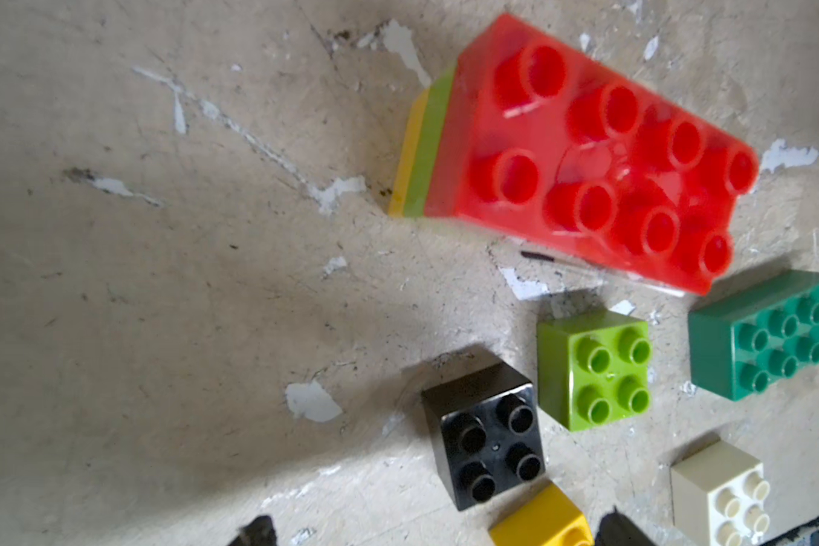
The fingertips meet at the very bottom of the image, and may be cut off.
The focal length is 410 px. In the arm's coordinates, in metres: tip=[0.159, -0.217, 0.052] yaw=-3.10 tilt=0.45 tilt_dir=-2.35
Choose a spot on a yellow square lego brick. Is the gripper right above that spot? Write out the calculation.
Yellow square lego brick: at (544, 541)
Spot straight below the gripper: (401, 447)
Gap right in the image ≈ 0.047 m
Gap up in the image ≈ -0.033 m
Image right, in the arm's axes = (cos(yaw), sin(yaw)) = (cos(-3.10), sin(-3.10)) = (-0.999, -0.042)
Image up, in the arm's axes = (-sin(yaw), cos(yaw)) = (0.042, -0.999)
Move = gap right × image right + gap up × image up = 0.047 × (-0.999, -0.042) + (-0.033) × (0.042, -0.999) = (-0.048, 0.031) m
New position = tip + move = (0.159, -0.217) + (-0.048, 0.031) = (0.111, -0.186) m
Length of the move = √((-0.048)² + 0.031²) = 0.057 m
Lined up (within 0.02 m)? 0.057 ≥ 0.02, so no
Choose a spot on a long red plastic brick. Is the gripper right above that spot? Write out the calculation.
Long red plastic brick: at (576, 163)
Spot straight below the gripper: (401, 447)
Gap right in the image ≈ 0.020 m
Gap up in the image ≈ 0.078 m
Image right, in the arm's axes = (cos(yaw), sin(yaw)) = (cos(-3.10), sin(-3.10)) = (-0.999, -0.042)
Image up, in the arm's axes = (-sin(yaw), cos(yaw)) = (0.042, -0.999)
Move = gap right × image right + gap up × image up = 0.020 × (-0.999, -0.042) + 0.078 × (0.042, -0.999) = (-0.017, -0.079) m
New position = tip + move = (0.159, -0.217) + (-0.017, -0.079) = (0.142, -0.296) m
Length of the move = √((-0.017)² + (-0.079)²) = 0.081 m
Lined up (within 0.02 m)? 0.081 ≥ 0.02, so no
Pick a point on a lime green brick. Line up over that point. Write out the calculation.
Lime green brick: at (592, 347)
Spot straight below the gripper: (401, 447)
Gap right in the image ≈ 0.056 m
Gap up in the image ≈ 0.034 m
Image right, in the arm's axes = (cos(yaw), sin(yaw)) = (cos(-3.10), sin(-3.10)) = (-0.999, -0.042)
Image up, in the arm's axes = (-sin(yaw), cos(yaw)) = (0.042, -0.999)
Move = gap right × image right + gap up × image up = 0.056 × (-0.999, -0.042) + 0.034 × (0.042, -0.999) = (-0.055, -0.036) m
New position = tip + move = (0.159, -0.217) + (-0.055, -0.036) = (0.104, -0.253) m
Length of the move = √((-0.055)² + (-0.036)²) = 0.066 m
Lined up before moving (within 0.02 m)? 0.066 ≥ 0.02, so no
